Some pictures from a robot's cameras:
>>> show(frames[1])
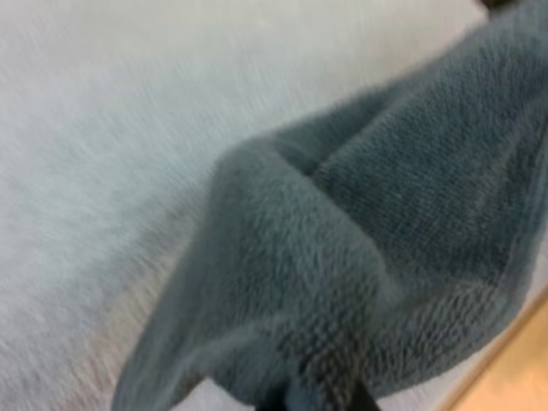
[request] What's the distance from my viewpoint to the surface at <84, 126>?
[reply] The depth of the surface at <84, 126> is 37.7 centimetres.
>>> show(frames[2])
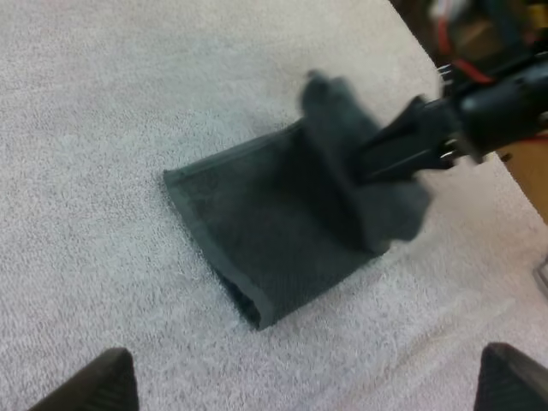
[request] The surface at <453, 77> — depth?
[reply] From where the picture was taken, the surface at <453, 77> is about 30.8 centimetres away.
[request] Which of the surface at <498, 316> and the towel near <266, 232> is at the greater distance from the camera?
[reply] Ranking the surface at <498, 316> and the towel near <266, 232> by depth, the farther comes out as the surface at <498, 316>.
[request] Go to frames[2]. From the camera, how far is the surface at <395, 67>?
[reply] The range from the camera to the surface at <395, 67> is 60.8 centimetres.
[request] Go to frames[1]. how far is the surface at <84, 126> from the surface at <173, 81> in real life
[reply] The surface at <173, 81> and the surface at <84, 126> are 7.6 centimetres apart.
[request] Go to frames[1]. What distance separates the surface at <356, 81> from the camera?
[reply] The surface at <356, 81> lies at roughly 44.7 centimetres from the camera.
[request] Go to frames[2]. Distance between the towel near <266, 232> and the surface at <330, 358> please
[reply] As the crow flies, the towel near <266, 232> to the surface at <330, 358> is 10.8 centimetres.
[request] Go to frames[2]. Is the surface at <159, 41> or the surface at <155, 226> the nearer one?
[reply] Of the surface at <159, 41> and the surface at <155, 226>, nearest the camera position is the surface at <155, 226>.
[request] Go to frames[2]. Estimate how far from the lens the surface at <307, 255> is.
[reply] Along the camera's viewing axis, the surface at <307, 255> is 41.9 centimetres out.
